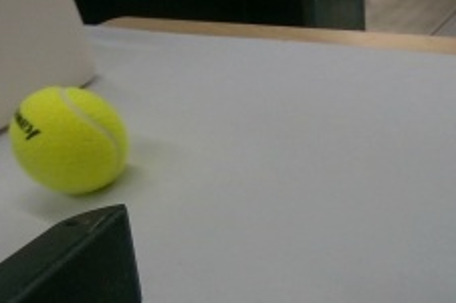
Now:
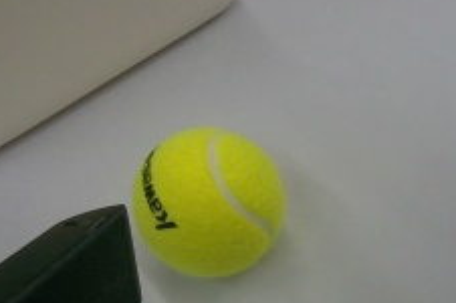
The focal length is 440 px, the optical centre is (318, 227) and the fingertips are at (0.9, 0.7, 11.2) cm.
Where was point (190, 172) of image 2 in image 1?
[48, 99]
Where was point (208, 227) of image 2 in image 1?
[63, 127]
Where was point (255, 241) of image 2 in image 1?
[101, 144]
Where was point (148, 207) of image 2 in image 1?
[19, 127]
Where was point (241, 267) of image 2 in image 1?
[100, 178]
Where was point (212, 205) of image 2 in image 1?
[65, 113]
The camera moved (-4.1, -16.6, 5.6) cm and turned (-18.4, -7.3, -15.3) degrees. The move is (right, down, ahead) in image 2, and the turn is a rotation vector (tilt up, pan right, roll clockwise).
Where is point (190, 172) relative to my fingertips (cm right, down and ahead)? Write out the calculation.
Same point in image 1: (48, 99)
Lens distortion: small
Without the rotation = (48, 99) rotated by (18.4, 7.3, 15.3) degrees = (145, -132)
Parallax in y = -132 − 172 = -304 px
Pixels from centre = -132 − 227 = -359 px
Depth = (focal length × move down − pixels from centre × move ahead) ÷ parallax = (440 × (-16.6) − (-359) × 5.6) ÷ (-304) = (-7304 − (-2010.4)) ÷ (-304) = -5293.6 ÷ (-304) = 17.4 cm
Right of the camera = (x − centre x) × depth ÷ focal length = (190 − 318) × 17.4 ÷ 440 = -5.1 cm
Down from the camera = (y − centre y) × depth ÷ focal length = (172 − 227) × 17.4 ÷ 440 = -2.2 cm
Offset = (right, down, depth) − fingertips = (-5.1, -2.2, 17.4) − (0.9, 0.7, 11.2) = (-6.0, -2.9, 6.2) cm
Between the fingers? no
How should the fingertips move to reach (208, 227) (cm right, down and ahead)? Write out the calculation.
Same point in image 1: (63, 127)
Lens distortion: small
Without the rotation = (63, 127) rotated by (18.4, 7.3, 15.3) degrees = (157, -93)
Parallax in y = -93 − 227 = -320 px
Pixels from centre = -93 − 227 = -320 px
Depth = (focal length × move down − pixels from centre × move ahead) ÷ parallax = (440 × (-16.6) − (-320) × 5.6) ÷ (-320) = (-7304 − (-1792)) ÷ (-320) = -5512 ÷ (-320) = 17.2 cm
Right of the camera = (x − centre x) × depth ÷ focal length = (208 − 318) × 17.2 ÷ 440 = -4.3 cm
Down from the camera = (y − centre y) × depth ÷ focal length = (227 − 227) × 17.2 ÷ 440 = 0.0 cm
Offset = (right, down, depth) − fingertips = (-4.3, 0.0, 17.2) − (0.9, 0.7, 11.2) = (-5.2, -0.7, 6.0) cm
Between the fingers? no
